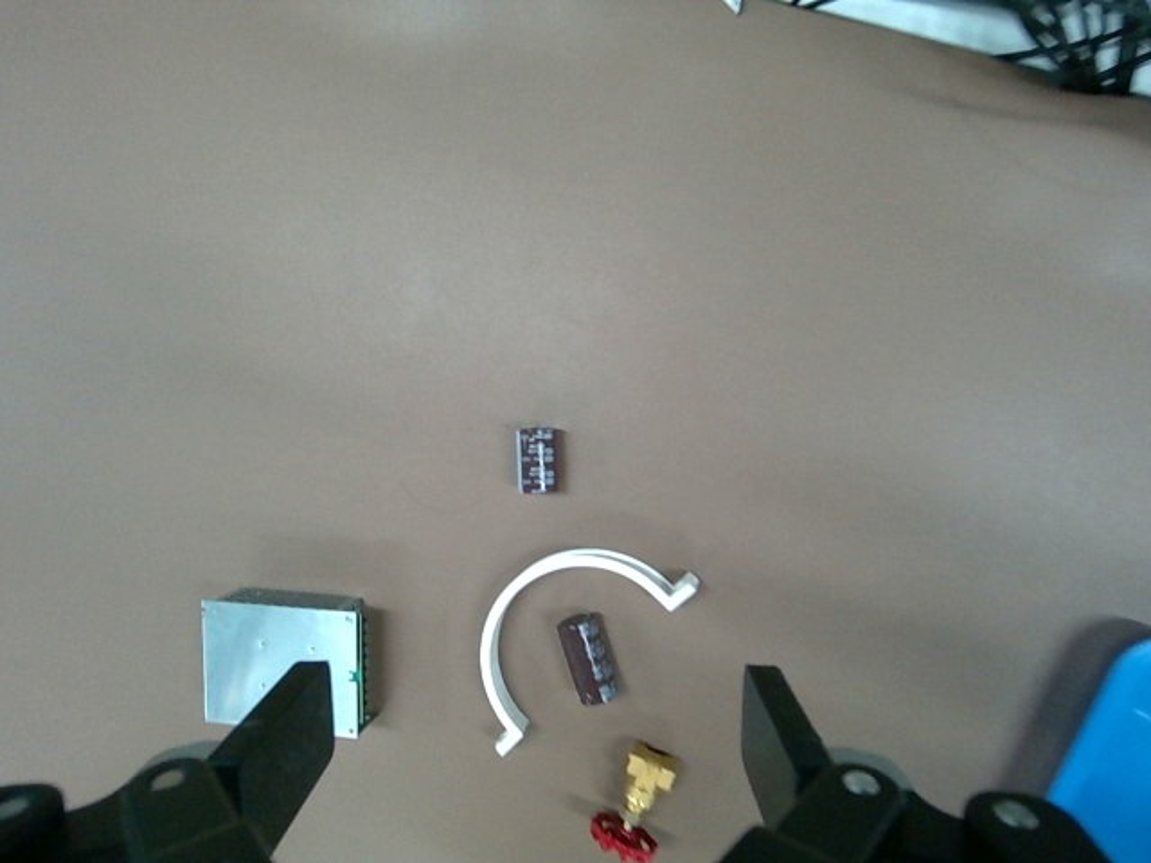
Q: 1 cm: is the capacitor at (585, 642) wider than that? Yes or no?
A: Yes
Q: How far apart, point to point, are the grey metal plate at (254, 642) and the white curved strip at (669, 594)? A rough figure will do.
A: They're about 32 cm apart.
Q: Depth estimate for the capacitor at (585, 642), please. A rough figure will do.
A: 51 cm from the camera.
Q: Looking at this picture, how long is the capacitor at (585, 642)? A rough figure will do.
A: Best guess, 7 cm.
